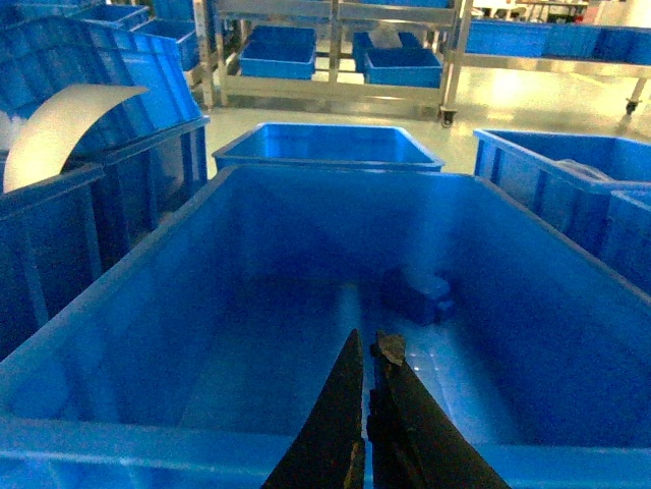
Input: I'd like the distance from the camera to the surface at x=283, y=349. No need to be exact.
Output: Close to 17 inches.
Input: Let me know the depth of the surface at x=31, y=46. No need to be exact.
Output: I'd estimate 19 inches.
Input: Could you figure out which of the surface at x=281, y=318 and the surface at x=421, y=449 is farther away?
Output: That would be the surface at x=281, y=318.
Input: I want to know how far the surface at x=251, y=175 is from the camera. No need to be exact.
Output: That's 20 inches.
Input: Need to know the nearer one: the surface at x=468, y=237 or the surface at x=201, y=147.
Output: It looks like the surface at x=468, y=237 is nearer.
